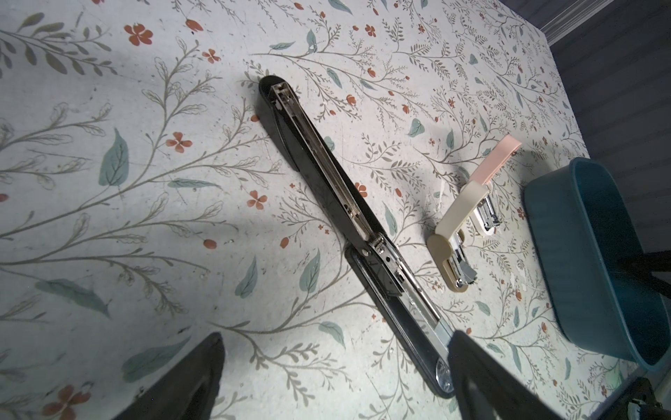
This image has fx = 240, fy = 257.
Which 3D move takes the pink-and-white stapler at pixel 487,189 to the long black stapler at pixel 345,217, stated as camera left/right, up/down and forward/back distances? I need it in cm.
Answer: left by 11.9; down by 2.2; back by 1.5
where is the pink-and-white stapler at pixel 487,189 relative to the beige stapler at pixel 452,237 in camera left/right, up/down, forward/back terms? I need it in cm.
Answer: right by 1.5; up by 4.0; back by 3.0
